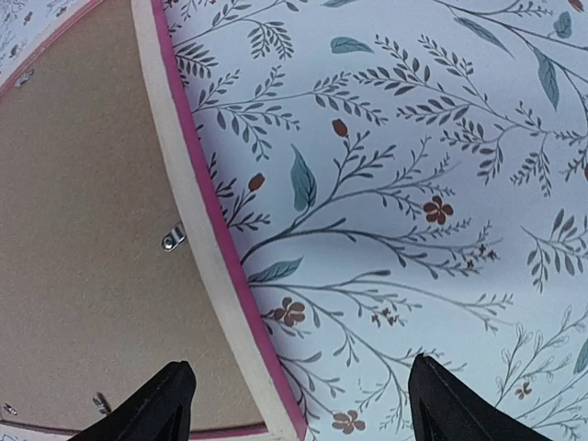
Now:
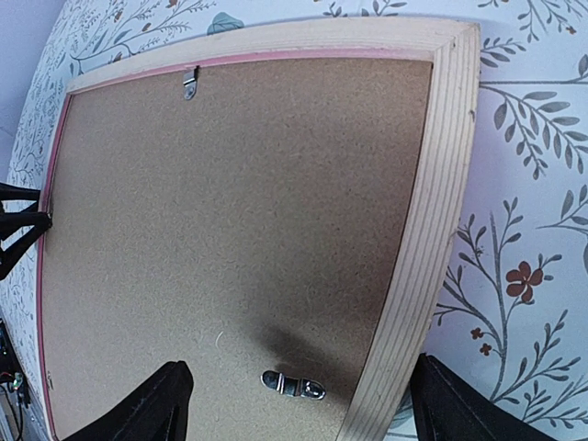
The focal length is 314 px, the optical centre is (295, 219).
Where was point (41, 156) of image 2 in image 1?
out of view
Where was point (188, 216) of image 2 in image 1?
[30, 180]
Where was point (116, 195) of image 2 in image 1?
out of view
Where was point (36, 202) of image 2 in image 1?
out of view
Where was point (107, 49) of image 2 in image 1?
out of view
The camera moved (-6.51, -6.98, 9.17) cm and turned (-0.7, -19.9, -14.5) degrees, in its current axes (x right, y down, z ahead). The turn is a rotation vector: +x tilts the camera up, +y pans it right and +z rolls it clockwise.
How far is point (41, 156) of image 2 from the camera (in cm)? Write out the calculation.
Match in image 1: out of view, so can't triangulate
Depth by eye ≈ 29.7 cm
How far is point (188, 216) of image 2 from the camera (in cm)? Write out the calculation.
Match in image 1: (30, 180)
Lens distortion: too large to triangulate
Depth by eye ≈ 13.8 cm
